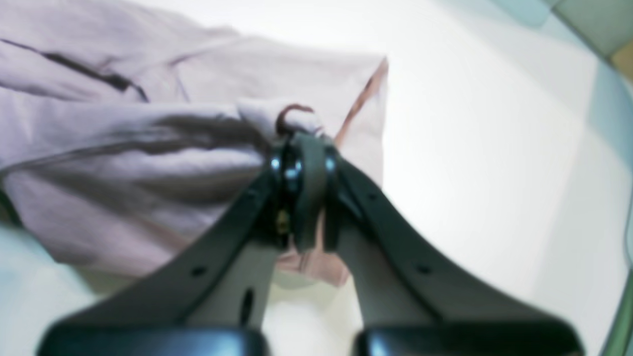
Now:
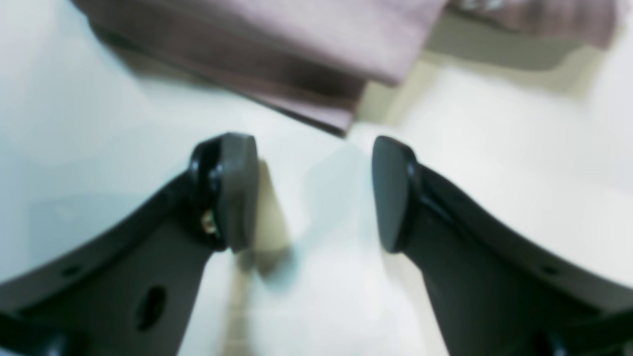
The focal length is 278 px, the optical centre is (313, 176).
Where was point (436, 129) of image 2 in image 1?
[268, 310]
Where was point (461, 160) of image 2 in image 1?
[281, 328]
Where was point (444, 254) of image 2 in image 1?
on the gripper
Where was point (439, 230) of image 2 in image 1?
on the gripper
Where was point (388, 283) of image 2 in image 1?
out of view
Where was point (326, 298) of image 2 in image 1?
out of view
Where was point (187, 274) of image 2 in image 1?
on the gripper
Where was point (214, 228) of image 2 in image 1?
on the gripper
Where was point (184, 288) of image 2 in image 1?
on the gripper
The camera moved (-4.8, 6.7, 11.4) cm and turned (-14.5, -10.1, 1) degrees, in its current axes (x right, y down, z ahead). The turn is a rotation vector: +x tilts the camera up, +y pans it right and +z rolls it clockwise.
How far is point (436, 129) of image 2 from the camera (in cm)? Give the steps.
Same point in image 1: (268, 310)
Lens distortion: small
Corrected for the turn = (268, 310) rotated by (14.5, 10.1, -1) degrees = (321, 230)
Disparity in x = 321 − 436 = -115 px
Pixels from centre = 321 − 313 = 8 px
Depth = (focal length × move right − pixels from centre × move ahead) ÷ disparity = (278 × (-4.8) − 8 × 11.4) ÷ (-115) = (-1334.4 − 91.2) ÷ (-115) = -1425.6 ÷ (-115) = 12.4 cm
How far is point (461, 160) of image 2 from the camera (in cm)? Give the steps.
Same point in image 1: (281, 328)
Lens distortion: small
Corrected for the turn = (281, 328) rotated by (14.5, 10.1, -1) degrees = (333, 246)
Disparity in x = 333 − 461 = -128 px
Pixels from centre = 333 − 313 = 20 px
Depth = (focal length × move right − pixels from centre × move ahead) ÷ disparity = (278 × (-4.8) − 20 × 11.4) ÷ (-128) = (-1334.4 − 228) ÷ (-128) = -1562.4 ÷ (-128) = 12.2 cm
